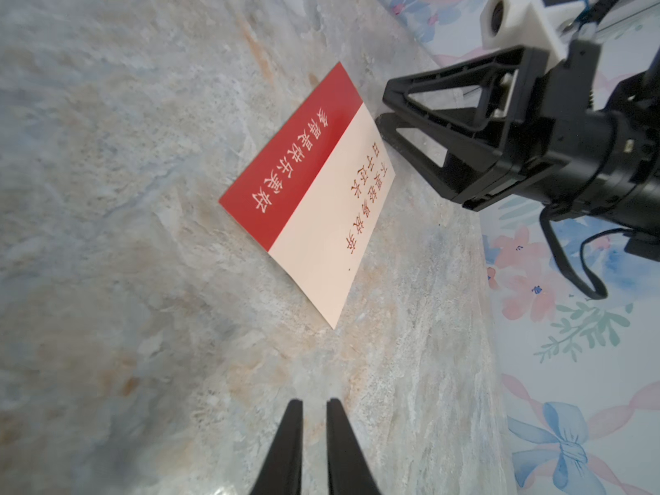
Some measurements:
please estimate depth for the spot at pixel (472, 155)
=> Maybe 207 mm.
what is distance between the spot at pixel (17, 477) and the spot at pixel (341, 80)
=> The distance is about 298 mm.
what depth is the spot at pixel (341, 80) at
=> That's 259 mm.
